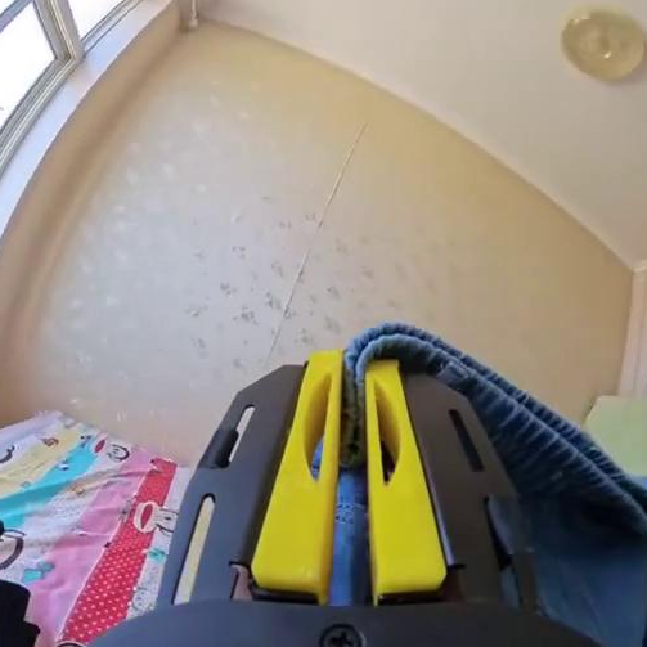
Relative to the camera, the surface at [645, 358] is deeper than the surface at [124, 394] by 46 centimetres.
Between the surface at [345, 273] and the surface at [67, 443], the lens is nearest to the surface at [67, 443].
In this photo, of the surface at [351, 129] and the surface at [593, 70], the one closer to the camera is the surface at [593, 70].
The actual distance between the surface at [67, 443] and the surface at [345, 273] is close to 135 centimetres.
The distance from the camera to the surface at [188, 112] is 158 centimetres.
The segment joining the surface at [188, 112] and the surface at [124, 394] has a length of 134 centimetres.
